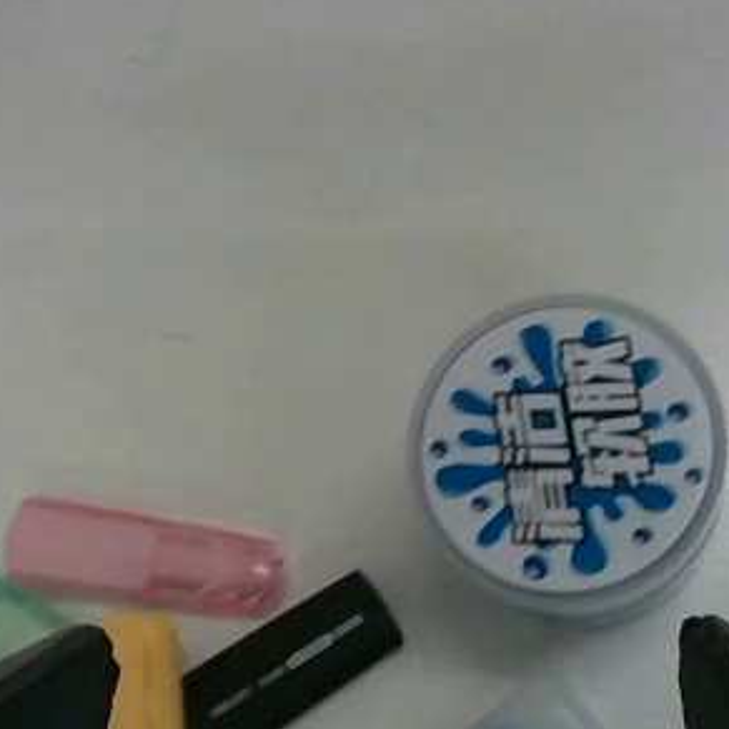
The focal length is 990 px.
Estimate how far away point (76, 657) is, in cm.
13.3
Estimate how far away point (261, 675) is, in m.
0.260
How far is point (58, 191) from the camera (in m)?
0.317
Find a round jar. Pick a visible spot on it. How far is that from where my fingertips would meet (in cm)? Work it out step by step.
Where the fingertips would meet: at (393, 644), depth ≈ 14.9 cm
Round jar: at (564, 464), depth ≈ 19.6 cm
Forward = object depth - fingertip depth = 19.6 - 14.9 = 4.7 cm
Right of the fingertips ≈ 3.2 cm
Down from the fingertips ≈ -2.9 cm
Distance = sqrt(forward^2 + right^2 + down^2) = sqrt(4.7^2 + 3.2^2 + (-2.9)^2) = 6.4 cm
